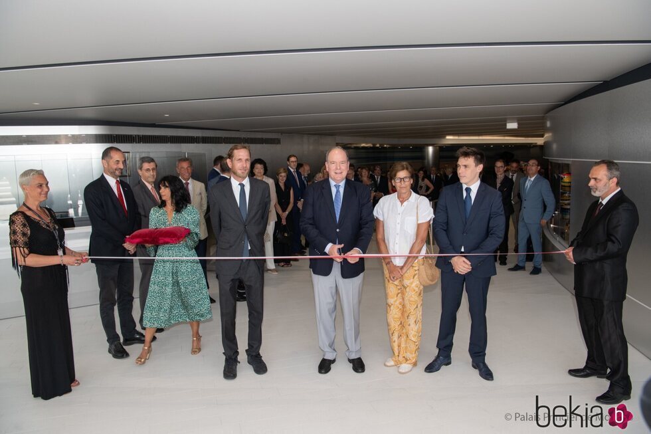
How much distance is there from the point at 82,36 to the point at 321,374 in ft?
10.6

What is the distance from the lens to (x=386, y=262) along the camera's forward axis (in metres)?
4.32

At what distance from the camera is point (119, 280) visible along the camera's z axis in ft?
17.2

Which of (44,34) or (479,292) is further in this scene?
(479,292)

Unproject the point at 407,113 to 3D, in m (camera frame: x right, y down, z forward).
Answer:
(1.48, -1.87, 8.99)

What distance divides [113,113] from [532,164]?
642 centimetres

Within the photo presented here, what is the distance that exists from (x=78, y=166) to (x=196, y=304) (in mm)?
3723

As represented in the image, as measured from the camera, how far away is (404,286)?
4.35 m

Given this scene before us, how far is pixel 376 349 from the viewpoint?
502 cm

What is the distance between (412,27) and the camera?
3.35 m

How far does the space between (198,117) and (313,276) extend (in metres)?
4.81

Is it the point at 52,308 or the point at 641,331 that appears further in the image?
the point at 641,331

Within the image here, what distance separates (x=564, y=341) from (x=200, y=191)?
4916 millimetres

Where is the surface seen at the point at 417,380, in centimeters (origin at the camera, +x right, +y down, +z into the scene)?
(79, 140, 428)

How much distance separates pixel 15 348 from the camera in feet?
17.6

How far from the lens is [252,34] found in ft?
11.0

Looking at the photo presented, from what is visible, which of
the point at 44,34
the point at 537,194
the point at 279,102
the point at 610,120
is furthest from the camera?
the point at 537,194

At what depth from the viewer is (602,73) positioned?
17.6 feet

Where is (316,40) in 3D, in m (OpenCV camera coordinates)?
(-0.06, -1.27, 3.59)

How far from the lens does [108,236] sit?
4887 millimetres

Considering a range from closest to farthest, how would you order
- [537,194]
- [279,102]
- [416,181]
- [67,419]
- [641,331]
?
[67,419] < [641,331] < [279,102] < [537,194] < [416,181]

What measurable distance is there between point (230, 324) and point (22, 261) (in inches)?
67.9

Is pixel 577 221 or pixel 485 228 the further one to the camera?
pixel 577 221
